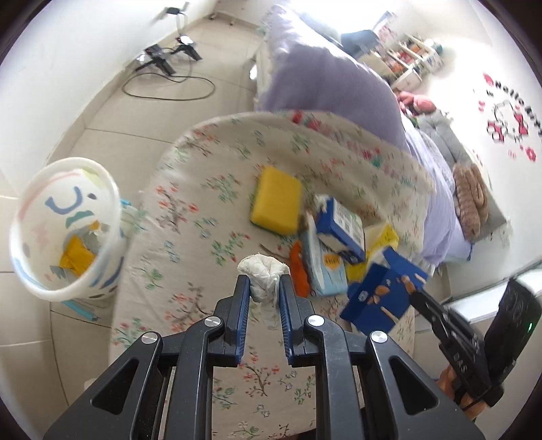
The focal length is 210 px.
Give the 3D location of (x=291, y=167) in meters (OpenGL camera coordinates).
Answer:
(0.042, 0.097, -0.322)

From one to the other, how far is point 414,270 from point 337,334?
19.7 cm

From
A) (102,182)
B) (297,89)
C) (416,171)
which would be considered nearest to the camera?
(102,182)

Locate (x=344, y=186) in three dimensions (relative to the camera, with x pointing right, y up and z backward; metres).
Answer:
(0.129, 0.068, -0.318)

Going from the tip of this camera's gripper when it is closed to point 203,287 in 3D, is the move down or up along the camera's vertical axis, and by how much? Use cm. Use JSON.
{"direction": "down", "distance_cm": 2.9}

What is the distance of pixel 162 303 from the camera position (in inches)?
7.16

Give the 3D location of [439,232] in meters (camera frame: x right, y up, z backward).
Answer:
(0.677, -0.017, -0.596)

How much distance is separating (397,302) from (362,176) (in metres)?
0.204

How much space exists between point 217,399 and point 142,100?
3.177ft

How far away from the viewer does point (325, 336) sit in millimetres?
68

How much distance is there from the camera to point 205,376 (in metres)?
0.052

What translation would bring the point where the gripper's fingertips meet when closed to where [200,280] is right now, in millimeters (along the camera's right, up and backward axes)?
(-69, -22, -82)

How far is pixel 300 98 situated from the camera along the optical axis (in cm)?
26.3

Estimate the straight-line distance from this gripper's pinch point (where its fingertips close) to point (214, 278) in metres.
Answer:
0.108

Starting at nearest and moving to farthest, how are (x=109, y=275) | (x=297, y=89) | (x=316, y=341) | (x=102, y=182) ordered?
(x=316, y=341) → (x=109, y=275) → (x=102, y=182) → (x=297, y=89)

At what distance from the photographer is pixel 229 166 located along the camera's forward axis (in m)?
0.286

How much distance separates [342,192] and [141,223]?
30.0 cm

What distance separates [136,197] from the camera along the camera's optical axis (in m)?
0.512

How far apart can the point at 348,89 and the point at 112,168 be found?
0.646 meters

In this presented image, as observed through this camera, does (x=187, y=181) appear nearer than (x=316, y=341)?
No

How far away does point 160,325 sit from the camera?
0.172 metres

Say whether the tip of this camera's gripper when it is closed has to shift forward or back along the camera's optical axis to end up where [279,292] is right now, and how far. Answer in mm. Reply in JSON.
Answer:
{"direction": "back", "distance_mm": 23}

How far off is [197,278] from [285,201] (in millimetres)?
147

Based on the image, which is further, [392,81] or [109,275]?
[392,81]

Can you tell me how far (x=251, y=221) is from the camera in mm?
271

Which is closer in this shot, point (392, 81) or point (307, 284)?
point (307, 284)

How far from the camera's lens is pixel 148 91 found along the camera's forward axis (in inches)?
26.00
